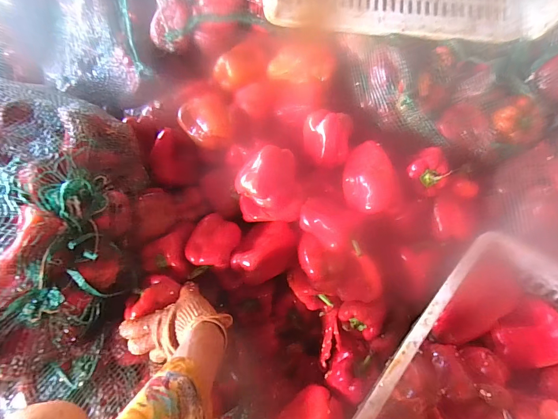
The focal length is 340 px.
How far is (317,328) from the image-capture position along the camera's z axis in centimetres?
63.7

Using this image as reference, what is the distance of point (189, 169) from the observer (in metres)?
0.64

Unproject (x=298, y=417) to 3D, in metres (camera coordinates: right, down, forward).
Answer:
(0.030, 0.312, 0.504)

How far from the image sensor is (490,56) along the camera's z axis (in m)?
0.58

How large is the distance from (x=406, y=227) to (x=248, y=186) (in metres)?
0.27

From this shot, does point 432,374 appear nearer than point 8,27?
Yes

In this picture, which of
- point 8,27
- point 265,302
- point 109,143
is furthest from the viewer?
point 8,27

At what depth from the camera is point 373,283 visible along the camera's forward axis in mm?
547

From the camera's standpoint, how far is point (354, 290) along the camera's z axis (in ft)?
1.81

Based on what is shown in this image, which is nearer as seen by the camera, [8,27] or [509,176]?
[509,176]

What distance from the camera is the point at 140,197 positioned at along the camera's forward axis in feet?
1.82

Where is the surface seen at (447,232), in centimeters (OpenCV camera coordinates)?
(29.2, 4.1, 58.4)

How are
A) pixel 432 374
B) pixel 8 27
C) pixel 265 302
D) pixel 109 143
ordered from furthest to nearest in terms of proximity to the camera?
1. pixel 8 27
2. pixel 265 302
3. pixel 109 143
4. pixel 432 374

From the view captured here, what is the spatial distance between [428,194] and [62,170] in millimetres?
557

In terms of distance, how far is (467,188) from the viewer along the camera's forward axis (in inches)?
22.63

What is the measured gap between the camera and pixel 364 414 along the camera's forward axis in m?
0.37

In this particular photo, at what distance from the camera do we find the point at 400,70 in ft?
1.94

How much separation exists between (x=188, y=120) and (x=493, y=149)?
535mm

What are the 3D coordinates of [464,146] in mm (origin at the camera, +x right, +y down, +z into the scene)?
(328, -110, 592)

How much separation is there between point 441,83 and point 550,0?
0.20 meters

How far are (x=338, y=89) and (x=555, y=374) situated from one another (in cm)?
55.2

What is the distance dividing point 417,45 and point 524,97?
0.20 metres

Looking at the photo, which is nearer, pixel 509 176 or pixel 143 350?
pixel 143 350
